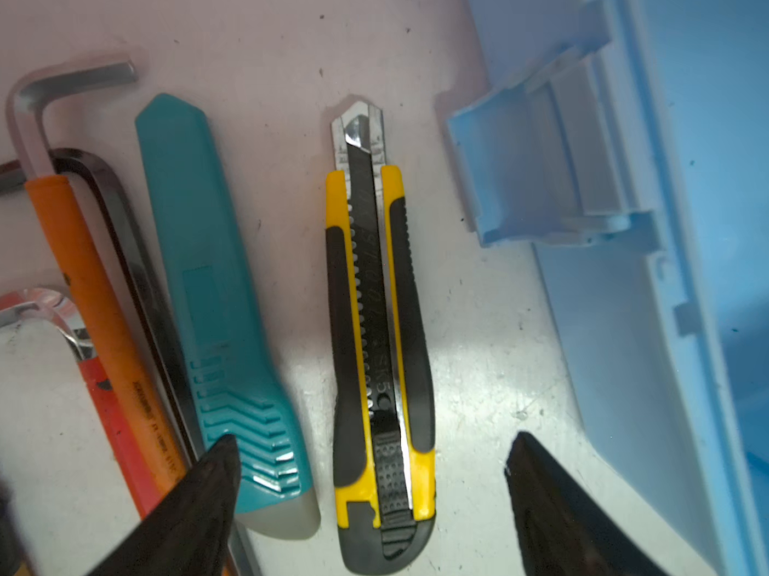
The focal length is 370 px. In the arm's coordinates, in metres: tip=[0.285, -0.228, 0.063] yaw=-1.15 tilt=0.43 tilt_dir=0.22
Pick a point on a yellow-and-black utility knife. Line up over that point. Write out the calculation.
Yellow-and-black utility knife: at (384, 404)
Going straight down, the gripper lands at: (358, 393)
Gap right in the picture ≈ 0.010 m
Gap up in the picture ≈ -0.005 m
Picture right, in the arm's axes = (cos(yaw), sin(yaw)) = (cos(-1.15), sin(-1.15)) = (0.408, -0.913)
Picture up, in the arm's axes = (-sin(yaw), cos(yaw)) = (0.913, 0.408)
Move = gap right × picture right + gap up × picture up = 0.010 × (0.408, -0.913) + (-0.005) × (0.913, 0.408) = (0.000, -0.011) m
New position = tip + move = (0.285, -0.228) + (0.000, -0.011) = (0.285, -0.239) m
Distance to move = √(0.000² + (-0.011)²) = 0.011 m
Lined up already (within 0.02 m)? 0.011 < 0.02, so yes
